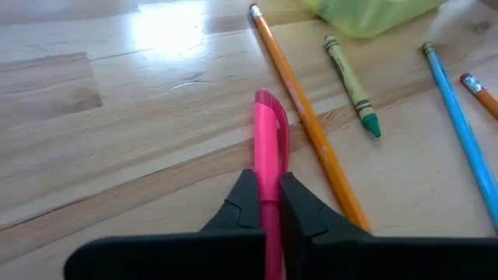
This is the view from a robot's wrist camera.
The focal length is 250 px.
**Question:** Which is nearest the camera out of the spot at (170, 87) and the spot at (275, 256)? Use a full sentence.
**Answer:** Between the spot at (170, 87) and the spot at (275, 256), the one more in the foreground is the spot at (275, 256).

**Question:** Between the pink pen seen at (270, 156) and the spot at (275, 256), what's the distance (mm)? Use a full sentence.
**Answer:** The segment joining the pink pen seen at (270, 156) and the spot at (275, 256) has a length of 38 mm.

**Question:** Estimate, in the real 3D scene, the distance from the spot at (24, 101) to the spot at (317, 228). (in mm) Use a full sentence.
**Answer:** Going straight from the spot at (24, 101) to the spot at (317, 228) covers 128 mm.

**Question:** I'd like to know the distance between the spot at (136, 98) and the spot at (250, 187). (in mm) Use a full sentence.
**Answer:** The vector from the spot at (136, 98) to the spot at (250, 187) has a length of 71 mm.

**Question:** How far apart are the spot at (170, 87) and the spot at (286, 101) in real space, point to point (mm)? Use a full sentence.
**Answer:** In the real scene, the spot at (170, 87) and the spot at (286, 101) are separated by 61 mm, point to point.

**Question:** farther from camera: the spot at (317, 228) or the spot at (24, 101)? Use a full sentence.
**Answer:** When the spot at (317, 228) and the spot at (24, 101) are compared by camera distance, the farther is the spot at (24, 101).

